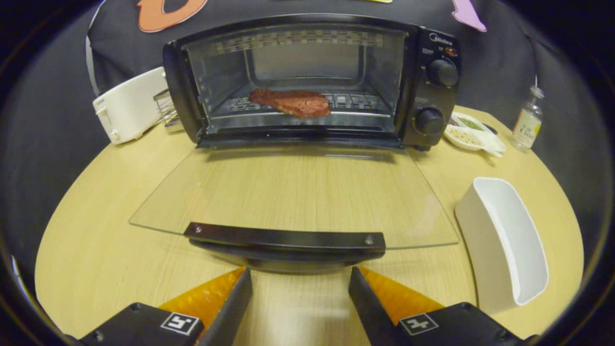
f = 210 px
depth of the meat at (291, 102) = 23.0cm.
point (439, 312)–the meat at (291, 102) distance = 25.2cm.
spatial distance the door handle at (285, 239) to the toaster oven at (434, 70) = 23.4cm.
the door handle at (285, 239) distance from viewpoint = 11.7cm.
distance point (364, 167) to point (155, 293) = 26.8cm.
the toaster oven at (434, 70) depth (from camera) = 16.6cm.
